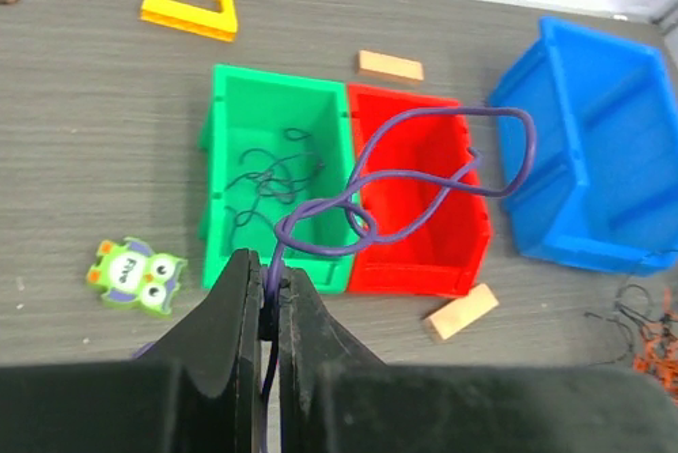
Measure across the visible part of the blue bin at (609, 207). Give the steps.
Actual size ~ 27.0 cm
Edges: (547, 18), (628, 272)
Size in the image = sqrt((628 - 547)**2 + (272 - 18)**2) = 267 px
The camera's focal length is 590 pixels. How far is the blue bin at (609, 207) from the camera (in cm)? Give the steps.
Depth = focal length * actual size / size in the image = 590 * 27.0 / 267 = 59.7 cm
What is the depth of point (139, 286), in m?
0.46
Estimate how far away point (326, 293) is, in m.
0.52
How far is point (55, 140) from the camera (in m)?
0.51
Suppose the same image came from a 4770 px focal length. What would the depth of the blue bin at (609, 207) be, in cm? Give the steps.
Depth = focal length * actual size / size in the image = 4770 * 27.0 / 267 = 482.4 cm
